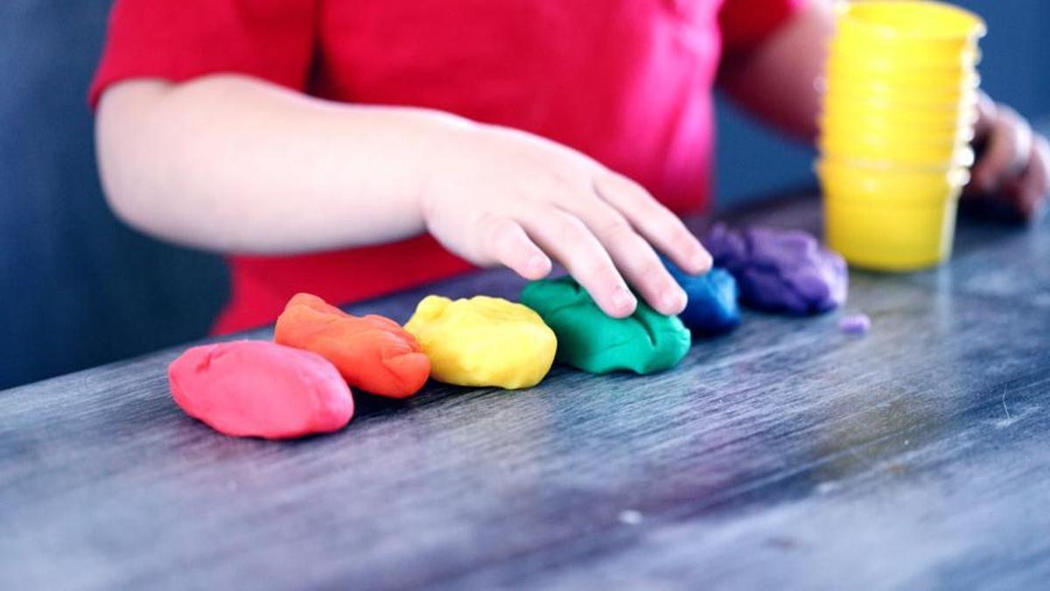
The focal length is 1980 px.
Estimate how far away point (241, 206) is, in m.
0.920
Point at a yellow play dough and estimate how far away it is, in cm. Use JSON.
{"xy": [483, 341], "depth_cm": 76.0}
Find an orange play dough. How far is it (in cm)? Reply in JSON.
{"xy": [355, 346], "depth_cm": 75.2}
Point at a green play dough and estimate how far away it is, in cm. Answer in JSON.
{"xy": [605, 331], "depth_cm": 78.3}
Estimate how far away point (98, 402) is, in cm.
75.1
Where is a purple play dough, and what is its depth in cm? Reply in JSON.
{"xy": [780, 268], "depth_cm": 86.7}
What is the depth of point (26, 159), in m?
1.093
